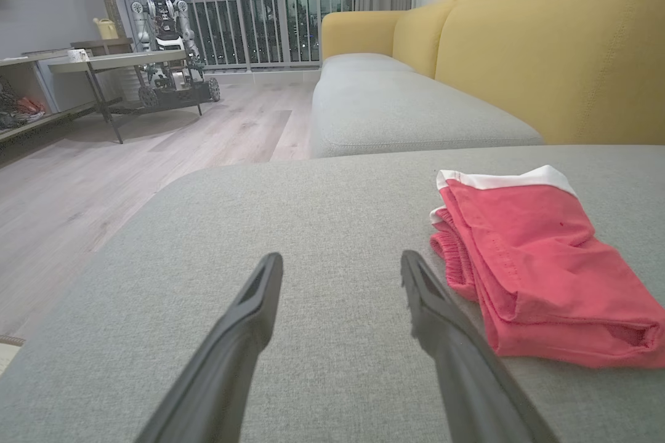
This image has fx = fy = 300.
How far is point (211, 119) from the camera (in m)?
2.28
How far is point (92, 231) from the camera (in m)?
1.03
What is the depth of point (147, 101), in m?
2.65
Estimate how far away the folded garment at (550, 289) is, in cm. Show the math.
True size ≈ 17.2 cm
Opposite edges: (453, 171), (613, 366)
Apparent size = √((613 − 453)² + (366 − 171)²) = 252 px
Distance = focal length × true size / apparent size = 300 × 17.2 / 252 = 20.5 cm
